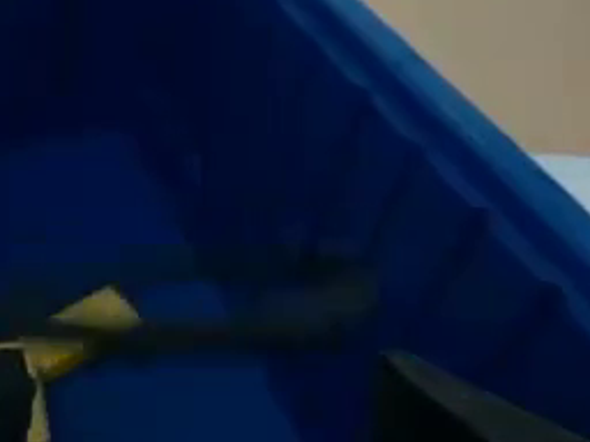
So which is further, the spot at (104, 150) or the spot at (533, 314)?
Answer: the spot at (104, 150)
Depth-wise, which is further back, the spot at (296, 107) or the spot at (498, 28)?
Answer: the spot at (498, 28)
When you look at this picture and think about how far things are from the camera, which would you say is nearer, the spot at (475, 150) or the spot at (282, 111)?
Answer: the spot at (475, 150)
The spot at (413, 300): more than 0.5 m from the lens or not?
Answer: no
Find the real distance, not the image one, between the spot at (104, 150) and the spot at (282, 111).
Answer: roughly 0.218 m
What distance is there between the spot at (413, 300) and the spot at (296, 107)?
Answer: roughly 0.095 m
